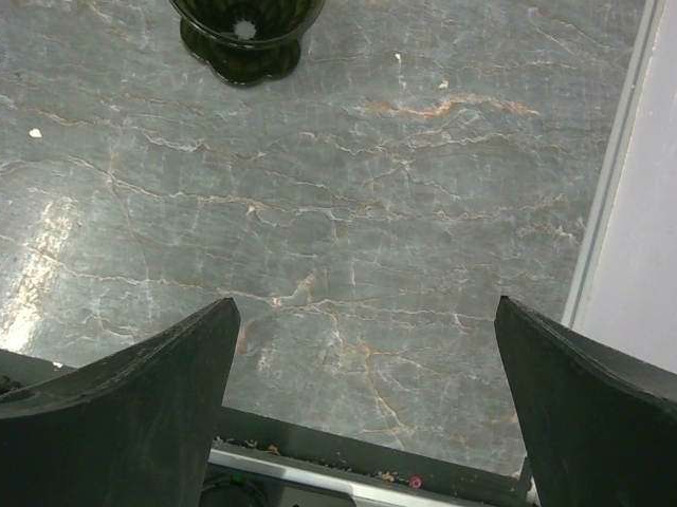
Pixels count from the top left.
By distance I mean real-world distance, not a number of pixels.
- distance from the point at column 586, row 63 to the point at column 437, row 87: 0.169m.
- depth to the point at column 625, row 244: 0.446m.
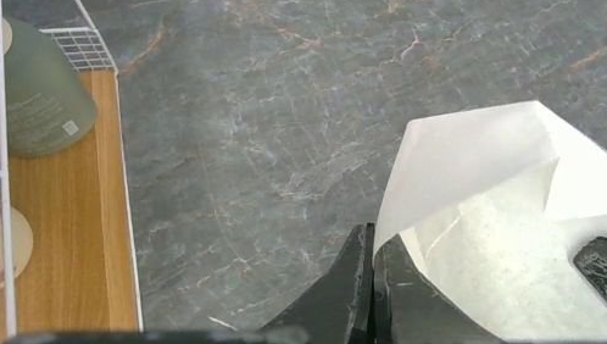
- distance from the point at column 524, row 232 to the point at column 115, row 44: 0.514m.
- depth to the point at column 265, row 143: 0.548m.
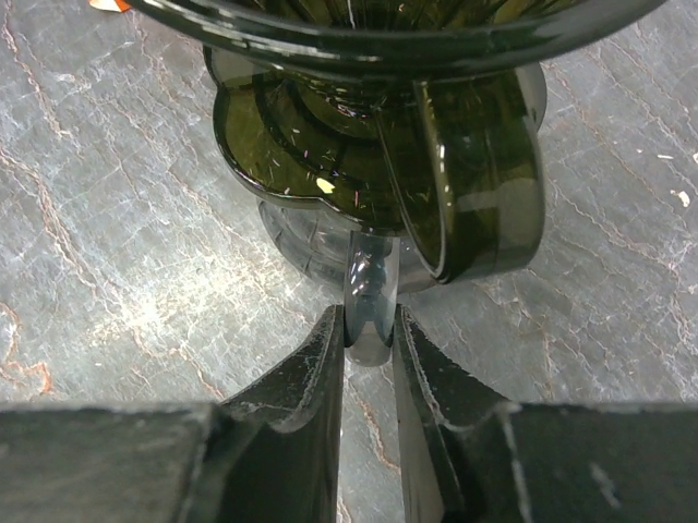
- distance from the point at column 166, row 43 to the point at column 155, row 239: 0.109m.
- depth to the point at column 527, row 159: 0.081m.
